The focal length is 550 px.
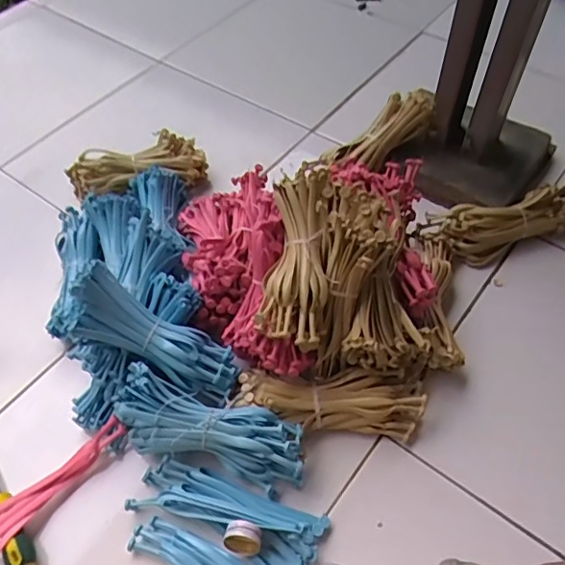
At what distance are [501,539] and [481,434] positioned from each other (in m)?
0.12

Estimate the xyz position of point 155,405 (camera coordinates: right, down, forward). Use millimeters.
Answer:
(-142, 138, 612)

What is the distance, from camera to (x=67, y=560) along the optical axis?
593mm

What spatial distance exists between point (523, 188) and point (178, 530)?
0.70 m

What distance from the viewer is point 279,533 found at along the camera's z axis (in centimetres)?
58.1

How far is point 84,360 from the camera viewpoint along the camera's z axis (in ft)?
2.19

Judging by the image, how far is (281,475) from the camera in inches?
23.66

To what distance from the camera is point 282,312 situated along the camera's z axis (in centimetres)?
59.4

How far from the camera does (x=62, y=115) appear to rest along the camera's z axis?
54.92 inches

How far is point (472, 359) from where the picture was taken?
69.6 centimetres

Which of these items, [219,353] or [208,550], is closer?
[208,550]

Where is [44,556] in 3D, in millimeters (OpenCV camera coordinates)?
(-258, 298, 593)

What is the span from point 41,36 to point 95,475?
1066 millimetres

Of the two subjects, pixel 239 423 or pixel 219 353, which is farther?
pixel 219 353

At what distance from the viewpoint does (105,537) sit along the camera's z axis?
60.5 centimetres

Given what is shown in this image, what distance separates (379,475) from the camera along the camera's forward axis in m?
0.62

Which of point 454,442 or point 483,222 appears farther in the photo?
point 483,222

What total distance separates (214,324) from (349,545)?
29.9 centimetres

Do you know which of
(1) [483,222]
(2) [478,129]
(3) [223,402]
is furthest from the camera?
(2) [478,129]

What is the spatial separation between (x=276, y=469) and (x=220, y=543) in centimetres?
9.5

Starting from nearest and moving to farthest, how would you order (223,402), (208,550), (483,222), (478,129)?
(208,550) → (223,402) → (483,222) → (478,129)

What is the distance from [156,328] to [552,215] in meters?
0.55

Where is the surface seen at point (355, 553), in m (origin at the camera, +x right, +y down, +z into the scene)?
(0.077, 0.287, 0.578)
